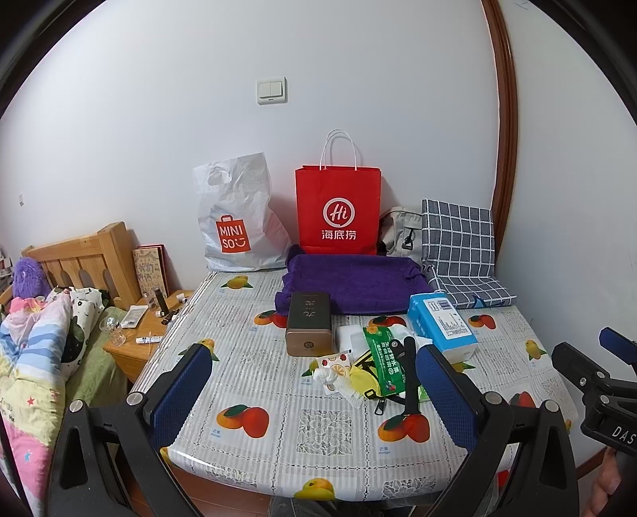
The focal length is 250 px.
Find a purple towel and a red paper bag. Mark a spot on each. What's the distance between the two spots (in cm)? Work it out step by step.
Purple towel: pixel (361, 284), depth ~ 62.5 cm
Red paper bag: pixel (337, 200), depth ~ 63.1 cm
Gap across the image ~ 23.3 cm
Depth gap = 63.1 - 62.5 = 0.6 cm
Straight-line distance = sqrt(gap across the image**2 + depth gap**2) = sqrt(23.3**2 + 0.6**2) = 23.3 cm
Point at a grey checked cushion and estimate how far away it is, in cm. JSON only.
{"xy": [458, 241], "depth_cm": 61.1}
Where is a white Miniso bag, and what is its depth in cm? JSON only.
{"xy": [244, 236], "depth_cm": 59.6}
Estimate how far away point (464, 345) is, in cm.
36.6
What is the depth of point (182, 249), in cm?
84.3
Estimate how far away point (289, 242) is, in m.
0.709
